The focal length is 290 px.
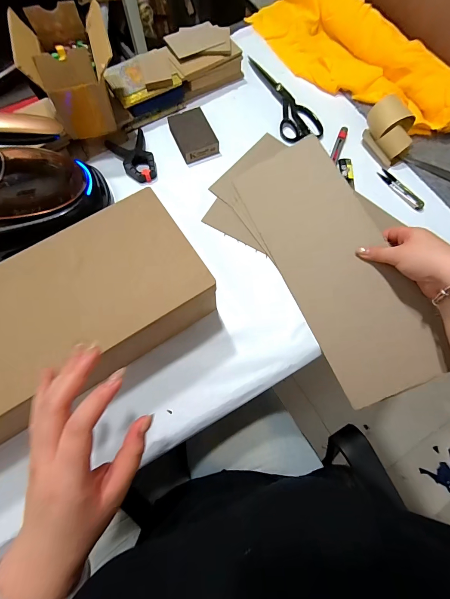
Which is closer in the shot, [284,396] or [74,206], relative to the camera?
[74,206]

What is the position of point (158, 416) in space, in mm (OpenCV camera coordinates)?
(-94, 165, 404)

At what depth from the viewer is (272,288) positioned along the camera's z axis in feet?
1.54

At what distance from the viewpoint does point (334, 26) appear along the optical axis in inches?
24.54

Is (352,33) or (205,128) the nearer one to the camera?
(205,128)

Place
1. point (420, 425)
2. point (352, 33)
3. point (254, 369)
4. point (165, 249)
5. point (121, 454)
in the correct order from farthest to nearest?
point (420, 425)
point (352, 33)
point (254, 369)
point (165, 249)
point (121, 454)

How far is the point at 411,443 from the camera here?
3.418 feet

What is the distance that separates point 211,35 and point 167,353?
615 mm

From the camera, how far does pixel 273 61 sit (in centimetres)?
61.9

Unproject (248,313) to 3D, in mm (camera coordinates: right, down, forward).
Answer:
(37, 23, 455)

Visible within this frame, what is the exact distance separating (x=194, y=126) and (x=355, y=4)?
437mm

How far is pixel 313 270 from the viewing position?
1.490ft

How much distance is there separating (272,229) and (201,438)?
0.45 meters

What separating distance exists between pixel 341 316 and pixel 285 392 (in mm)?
717

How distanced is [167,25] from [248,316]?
167.9 centimetres

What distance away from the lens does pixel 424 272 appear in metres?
0.36

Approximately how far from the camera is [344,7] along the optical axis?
0.60 metres

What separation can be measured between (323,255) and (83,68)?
0.45 metres

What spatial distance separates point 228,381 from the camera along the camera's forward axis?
423 millimetres

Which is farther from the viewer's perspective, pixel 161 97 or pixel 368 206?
pixel 161 97

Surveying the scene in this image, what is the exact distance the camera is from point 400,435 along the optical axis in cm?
105.1

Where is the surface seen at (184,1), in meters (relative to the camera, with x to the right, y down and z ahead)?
(-0.198, -1.473, 1.416)

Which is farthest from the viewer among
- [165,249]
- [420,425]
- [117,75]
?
[420,425]
